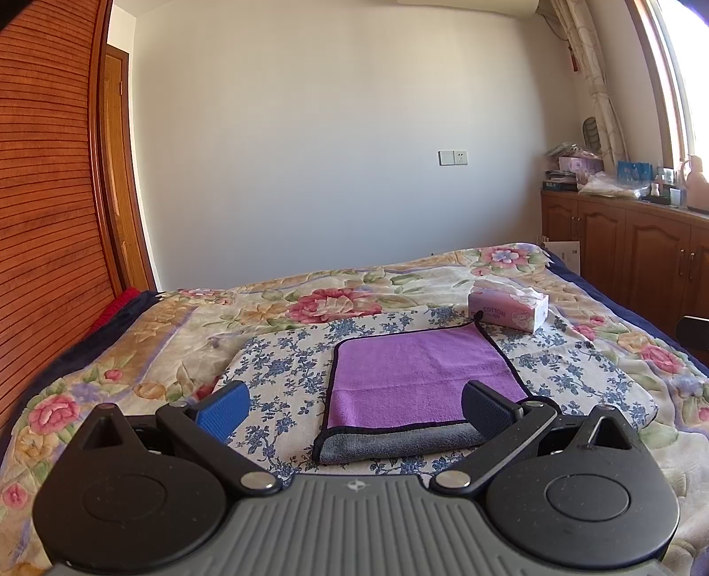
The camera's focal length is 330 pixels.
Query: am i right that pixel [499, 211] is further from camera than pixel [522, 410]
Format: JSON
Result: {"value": true}
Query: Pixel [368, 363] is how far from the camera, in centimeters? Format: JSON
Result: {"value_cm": 57.0}
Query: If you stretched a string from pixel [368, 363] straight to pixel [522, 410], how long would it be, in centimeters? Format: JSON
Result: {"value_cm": 47.8}
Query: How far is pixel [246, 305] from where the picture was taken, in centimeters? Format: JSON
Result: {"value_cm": 101.8}
